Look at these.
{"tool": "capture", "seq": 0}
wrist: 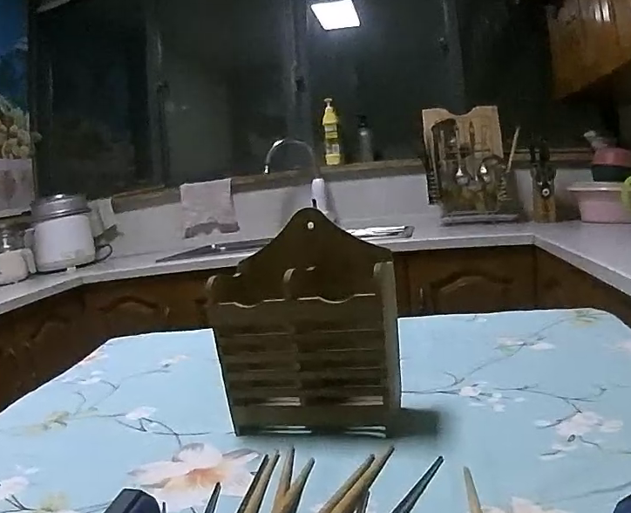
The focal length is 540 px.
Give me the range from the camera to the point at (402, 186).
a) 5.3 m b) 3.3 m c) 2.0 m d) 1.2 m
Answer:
c
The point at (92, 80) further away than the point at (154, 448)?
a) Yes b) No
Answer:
a
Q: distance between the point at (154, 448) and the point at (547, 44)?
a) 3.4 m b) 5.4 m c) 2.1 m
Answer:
c
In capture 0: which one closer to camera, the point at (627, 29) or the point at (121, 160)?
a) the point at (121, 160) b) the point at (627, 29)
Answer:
b
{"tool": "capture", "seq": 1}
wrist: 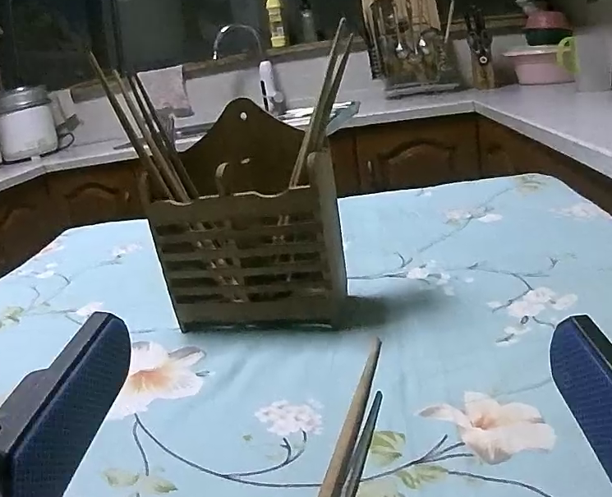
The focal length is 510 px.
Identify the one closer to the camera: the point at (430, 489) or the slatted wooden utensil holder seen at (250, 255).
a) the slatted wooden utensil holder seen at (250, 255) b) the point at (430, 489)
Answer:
b
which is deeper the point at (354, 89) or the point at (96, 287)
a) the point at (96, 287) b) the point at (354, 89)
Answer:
b
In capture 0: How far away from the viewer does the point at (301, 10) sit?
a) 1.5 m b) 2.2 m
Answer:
b
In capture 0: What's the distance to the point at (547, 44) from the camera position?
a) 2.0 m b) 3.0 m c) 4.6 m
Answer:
a
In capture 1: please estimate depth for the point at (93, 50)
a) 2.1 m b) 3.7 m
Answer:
a
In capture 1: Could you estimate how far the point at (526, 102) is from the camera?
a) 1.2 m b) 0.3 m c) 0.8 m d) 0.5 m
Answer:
a
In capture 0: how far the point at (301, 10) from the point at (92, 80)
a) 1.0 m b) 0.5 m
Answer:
a
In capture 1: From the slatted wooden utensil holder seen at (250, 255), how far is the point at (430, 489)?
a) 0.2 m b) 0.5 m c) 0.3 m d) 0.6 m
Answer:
a
